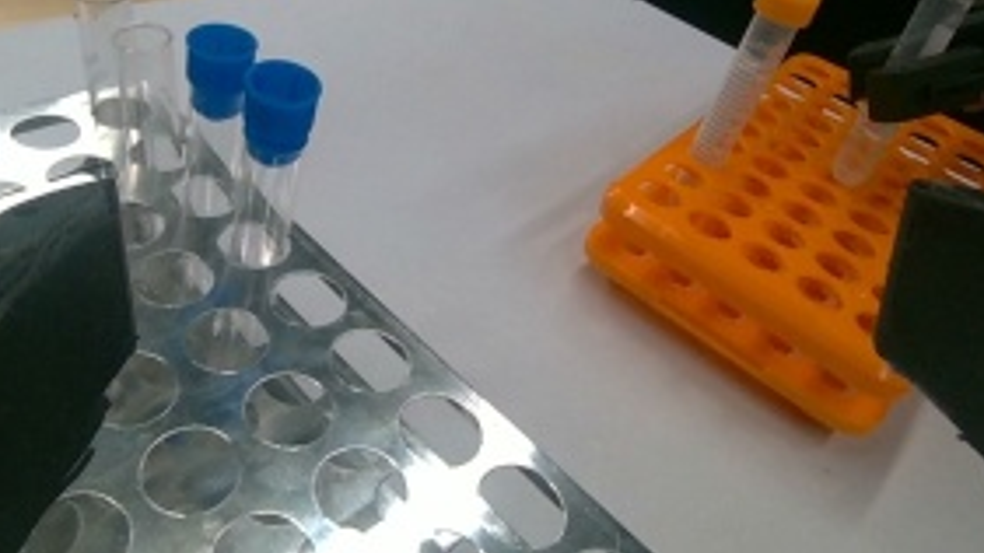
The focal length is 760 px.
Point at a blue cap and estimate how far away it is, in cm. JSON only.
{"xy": [218, 43], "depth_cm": 17.8}
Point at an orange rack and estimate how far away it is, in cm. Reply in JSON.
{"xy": [747, 243], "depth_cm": 29.0}
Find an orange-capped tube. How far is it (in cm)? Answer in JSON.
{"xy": [786, 1], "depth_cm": 27.6}
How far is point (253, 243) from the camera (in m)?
0.20
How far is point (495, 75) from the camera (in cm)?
46.1
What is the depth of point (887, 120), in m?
0.30
